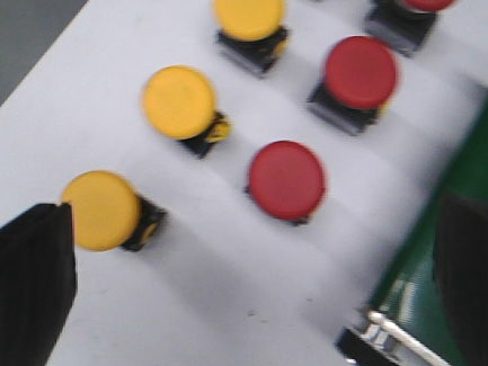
Which side of the yellow round button cap at (178,95), left or right as the camera sees it, would you poke so that it slides closer to the red button at (286,173)?

Left.

Seen from the camera, in which direction would pushing the yellow round button cap at (178,95) sideways never bring it nearer to the red button at (286,173): left or right?

Left.

If rows were numbered upward starting from the bottom edge, which of the red button at (286,173) or the yellow round button cap at (178,95) would be in a lower-numbered row?

The red button.

If this image were a map with north pointing up, which of the yellow round button cap at (178,95) or the red button at (286,173) would lie further north?

The yellow round button cap.

